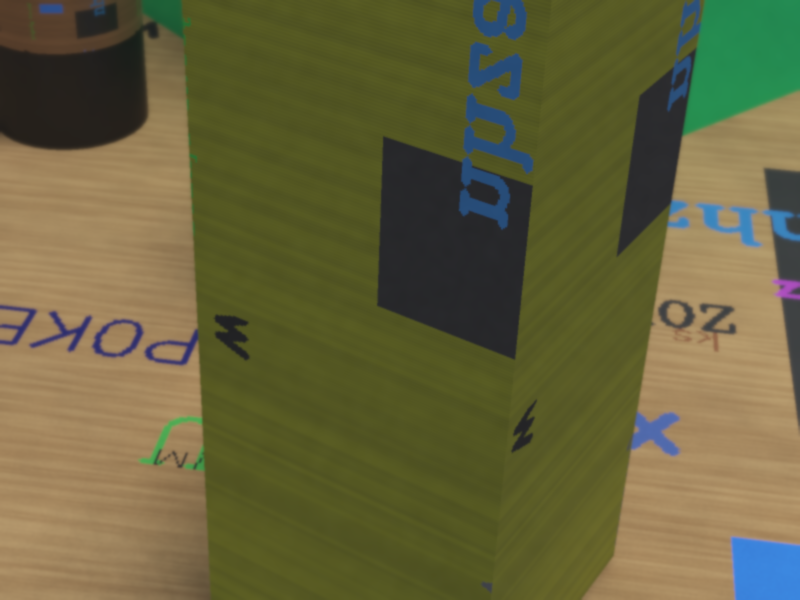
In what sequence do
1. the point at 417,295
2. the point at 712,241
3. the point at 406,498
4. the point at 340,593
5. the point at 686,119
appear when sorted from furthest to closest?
1. the point at 686,119
2. the point at 712,241
3. the point at 340,593
4. the point at 406,498
5. the point at 417,295

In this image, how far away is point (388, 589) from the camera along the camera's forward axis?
0.32m

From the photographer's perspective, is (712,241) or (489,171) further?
(712,241)

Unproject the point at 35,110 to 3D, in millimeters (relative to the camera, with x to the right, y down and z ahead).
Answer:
(-137, -71, 548)

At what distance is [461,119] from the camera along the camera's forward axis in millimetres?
253

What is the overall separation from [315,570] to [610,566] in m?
0.09

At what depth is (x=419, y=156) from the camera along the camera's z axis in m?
0.26

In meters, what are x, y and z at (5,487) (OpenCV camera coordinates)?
(-0.108, 0.051, 0.397)

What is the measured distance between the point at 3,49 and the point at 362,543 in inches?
11.71

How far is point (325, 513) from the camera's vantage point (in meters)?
0.32

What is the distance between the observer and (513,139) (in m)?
0.25

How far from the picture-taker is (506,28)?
23.9 centimetres

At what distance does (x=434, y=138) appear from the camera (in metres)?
0.26

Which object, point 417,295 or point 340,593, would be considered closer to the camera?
point 417,295

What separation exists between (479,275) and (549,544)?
0.292ft

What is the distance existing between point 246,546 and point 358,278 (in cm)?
9.2

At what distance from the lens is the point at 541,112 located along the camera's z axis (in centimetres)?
24.3

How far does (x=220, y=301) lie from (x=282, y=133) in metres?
0.05

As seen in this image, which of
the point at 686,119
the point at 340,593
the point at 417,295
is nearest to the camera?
the point at 417,295

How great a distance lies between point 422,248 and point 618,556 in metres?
0.15

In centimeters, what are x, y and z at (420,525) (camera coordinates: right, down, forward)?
(0.4, 4.8, 30.8)

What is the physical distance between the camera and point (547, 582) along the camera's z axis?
1.110 feet

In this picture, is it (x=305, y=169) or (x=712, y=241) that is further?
(x=712, y=241)
